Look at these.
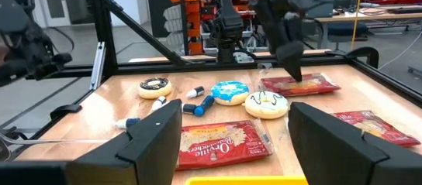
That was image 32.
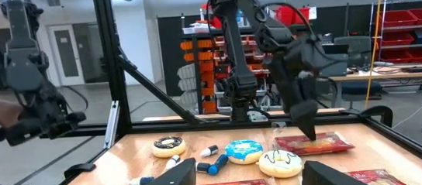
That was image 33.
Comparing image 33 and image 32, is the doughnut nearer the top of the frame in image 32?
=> yes
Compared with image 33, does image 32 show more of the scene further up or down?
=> down
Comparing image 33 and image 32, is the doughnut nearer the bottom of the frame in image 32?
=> no
